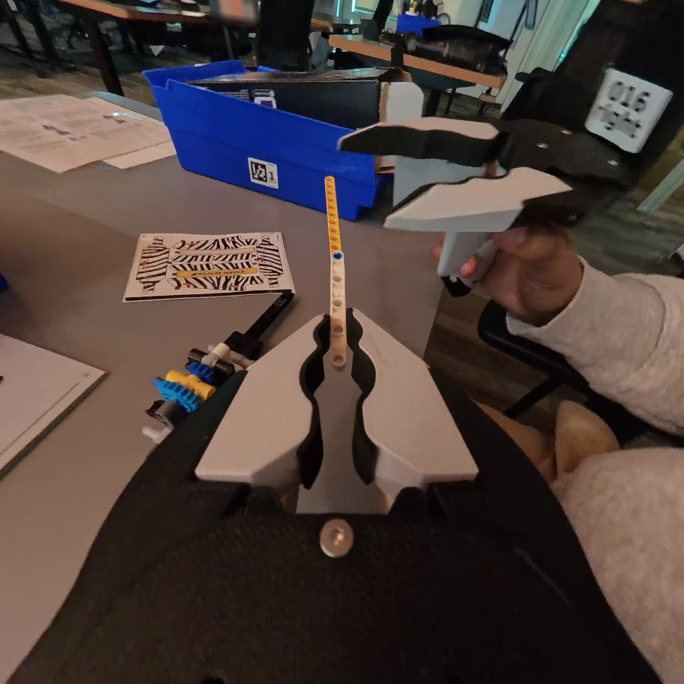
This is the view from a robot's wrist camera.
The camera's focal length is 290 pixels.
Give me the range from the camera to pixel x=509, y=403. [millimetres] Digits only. 1110
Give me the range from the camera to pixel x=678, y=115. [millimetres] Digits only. 151
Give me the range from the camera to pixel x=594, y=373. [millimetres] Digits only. 248
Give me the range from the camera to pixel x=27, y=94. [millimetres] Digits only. 2314
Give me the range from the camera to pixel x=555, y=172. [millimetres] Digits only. 165
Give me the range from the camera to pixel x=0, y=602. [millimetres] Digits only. 125
